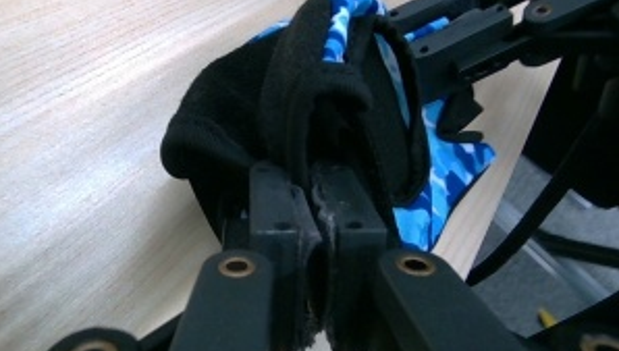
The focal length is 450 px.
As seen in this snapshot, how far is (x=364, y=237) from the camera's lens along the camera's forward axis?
0.245ft

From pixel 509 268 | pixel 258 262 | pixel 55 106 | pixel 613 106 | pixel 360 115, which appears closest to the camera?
pixel 258 262

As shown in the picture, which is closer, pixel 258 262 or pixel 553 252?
pixel 258 262

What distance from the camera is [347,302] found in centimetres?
7.8

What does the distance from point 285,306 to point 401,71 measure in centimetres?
7.1

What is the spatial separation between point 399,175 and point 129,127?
0.272 ft

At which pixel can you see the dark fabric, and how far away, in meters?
(310,111), 0.087 meters

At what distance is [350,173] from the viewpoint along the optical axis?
93 mm

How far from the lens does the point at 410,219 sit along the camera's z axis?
0.383 ft

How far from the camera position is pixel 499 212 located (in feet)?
4.52

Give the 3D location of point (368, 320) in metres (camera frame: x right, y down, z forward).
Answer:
(0.010, 0.025, 0.080)

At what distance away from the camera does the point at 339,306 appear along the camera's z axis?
78 millimetres

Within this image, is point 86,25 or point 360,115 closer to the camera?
point 360,115

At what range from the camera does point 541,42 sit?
0.14 metres

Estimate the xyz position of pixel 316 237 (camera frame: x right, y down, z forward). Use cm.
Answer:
(0.1, 1.1, 7.9)

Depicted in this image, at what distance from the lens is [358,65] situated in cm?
9.9

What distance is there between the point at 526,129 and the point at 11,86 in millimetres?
240

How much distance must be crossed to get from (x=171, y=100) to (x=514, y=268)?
4.304 ft
